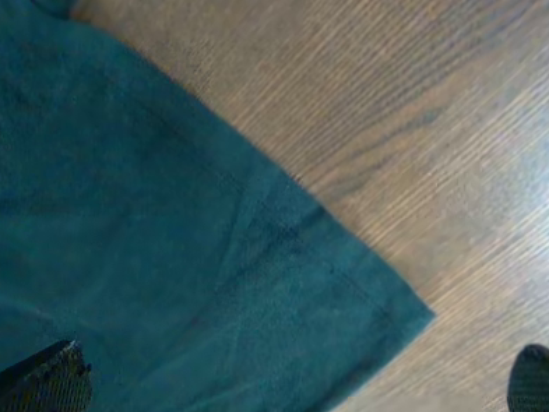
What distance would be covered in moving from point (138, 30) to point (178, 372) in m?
0.21

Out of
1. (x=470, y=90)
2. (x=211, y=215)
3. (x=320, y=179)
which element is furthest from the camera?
(x=211, y=215)

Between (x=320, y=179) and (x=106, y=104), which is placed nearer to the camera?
(x=320, y=179)

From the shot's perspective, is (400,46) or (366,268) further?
(366,268)

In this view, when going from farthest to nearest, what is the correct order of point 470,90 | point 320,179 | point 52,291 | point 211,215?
point 52,291 → point 211,215 → point 320,179 → point 470,90

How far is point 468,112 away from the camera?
21.9cm

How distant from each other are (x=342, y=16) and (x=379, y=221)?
0.11 meters

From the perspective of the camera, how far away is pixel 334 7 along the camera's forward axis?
224 mm

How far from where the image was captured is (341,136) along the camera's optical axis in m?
0.24

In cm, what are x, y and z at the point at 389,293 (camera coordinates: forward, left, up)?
(25.0, -6.4, -4.9)

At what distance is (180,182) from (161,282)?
0.217 ft

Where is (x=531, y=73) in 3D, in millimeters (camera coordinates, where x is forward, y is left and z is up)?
(208, -123, 63)

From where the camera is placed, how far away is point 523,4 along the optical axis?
0.20 metres

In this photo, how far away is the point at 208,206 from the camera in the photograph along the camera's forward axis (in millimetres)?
266

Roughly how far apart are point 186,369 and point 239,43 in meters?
0.20

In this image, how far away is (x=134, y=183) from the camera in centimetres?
27.5

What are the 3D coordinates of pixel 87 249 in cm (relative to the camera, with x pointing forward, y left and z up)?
(29.4, 11.8, -2.7)

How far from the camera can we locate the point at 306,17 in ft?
0.75

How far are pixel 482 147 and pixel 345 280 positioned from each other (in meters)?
0.10

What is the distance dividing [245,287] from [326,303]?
0.05 m

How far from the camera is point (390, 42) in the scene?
0.22 m

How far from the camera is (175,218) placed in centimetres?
27.3

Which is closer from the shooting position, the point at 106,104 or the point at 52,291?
the point at 106,104
